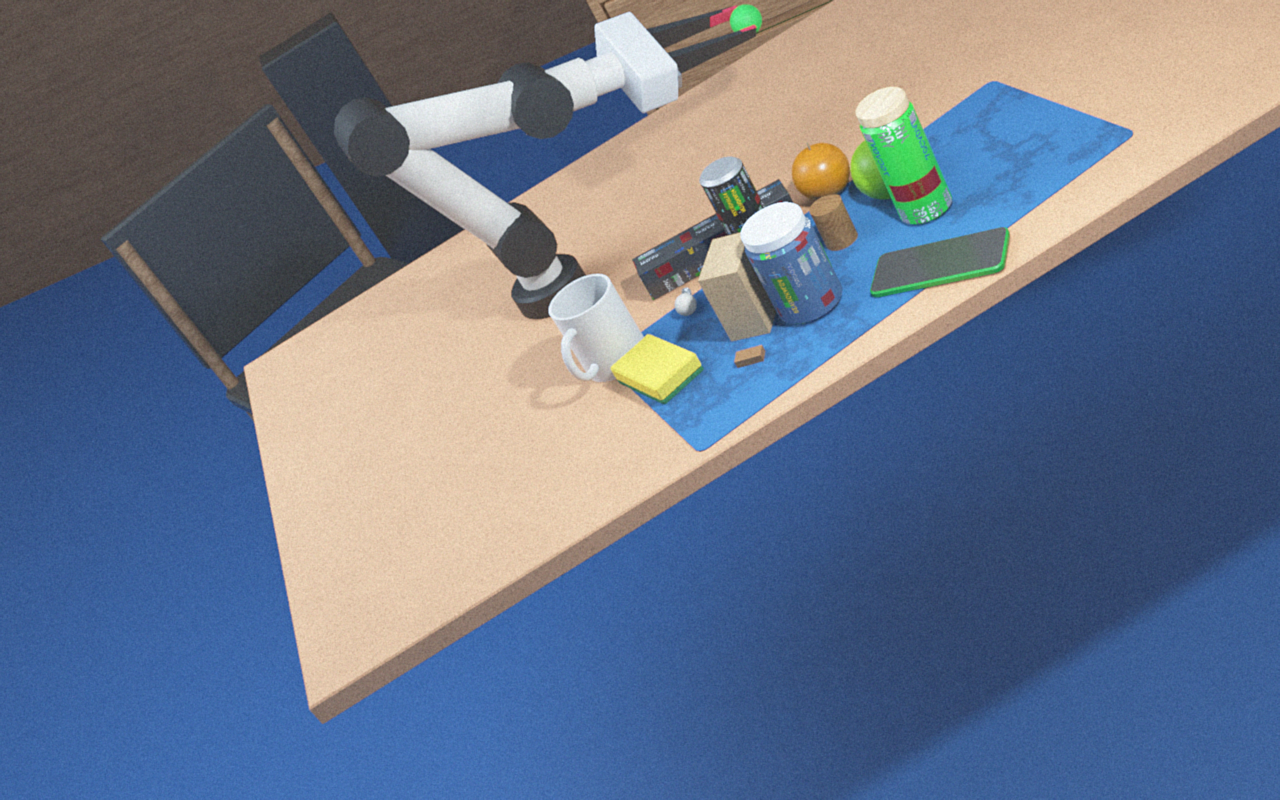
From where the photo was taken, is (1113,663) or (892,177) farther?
(1113,663)

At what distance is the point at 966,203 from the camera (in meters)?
1.776

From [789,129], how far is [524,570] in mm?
764

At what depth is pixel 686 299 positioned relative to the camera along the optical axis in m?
1.851

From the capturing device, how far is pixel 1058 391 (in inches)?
108.67

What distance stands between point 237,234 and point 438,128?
4.513 ft

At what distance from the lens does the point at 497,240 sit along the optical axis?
1965 mm

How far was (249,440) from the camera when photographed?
157.54 inches

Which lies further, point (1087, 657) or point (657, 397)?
point (1087, 657)

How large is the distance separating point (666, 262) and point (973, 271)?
39.9cm

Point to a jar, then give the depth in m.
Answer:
[903, 156], 1.726 m

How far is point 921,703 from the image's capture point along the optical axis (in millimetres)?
2384

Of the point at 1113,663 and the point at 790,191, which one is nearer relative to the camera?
the point at 790,191

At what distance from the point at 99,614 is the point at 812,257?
8.337ft

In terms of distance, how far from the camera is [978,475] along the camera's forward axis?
2.695m

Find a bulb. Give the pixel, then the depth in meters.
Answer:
[685, 303], 1.850 meters

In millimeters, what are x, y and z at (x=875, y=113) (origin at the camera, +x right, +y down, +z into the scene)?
(251, -305, 1706)

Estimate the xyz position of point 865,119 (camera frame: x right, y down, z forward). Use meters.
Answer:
(0.241, -0.300, 1.711)

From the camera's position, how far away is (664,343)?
1798 mm
